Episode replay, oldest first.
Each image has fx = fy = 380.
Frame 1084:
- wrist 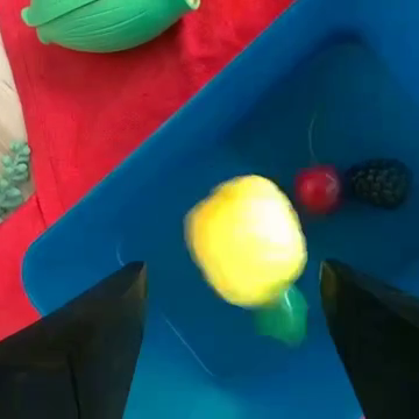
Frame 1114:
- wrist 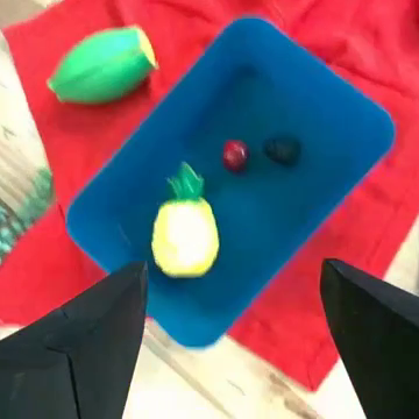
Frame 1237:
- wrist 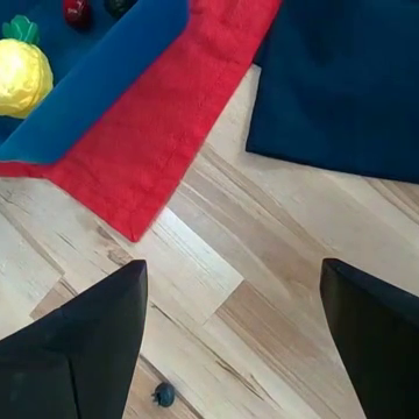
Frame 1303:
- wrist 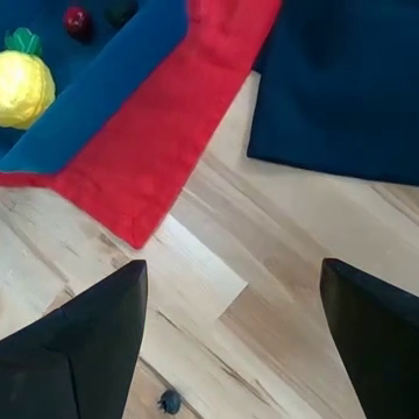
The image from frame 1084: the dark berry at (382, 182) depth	17 centimetres
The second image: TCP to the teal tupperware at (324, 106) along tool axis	18 centimetres
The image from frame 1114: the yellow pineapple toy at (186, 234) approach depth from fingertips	13 centimetres
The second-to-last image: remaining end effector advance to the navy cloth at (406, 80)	16 centimetres
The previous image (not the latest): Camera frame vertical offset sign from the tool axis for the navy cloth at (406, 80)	up
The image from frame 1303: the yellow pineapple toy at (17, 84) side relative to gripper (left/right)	left
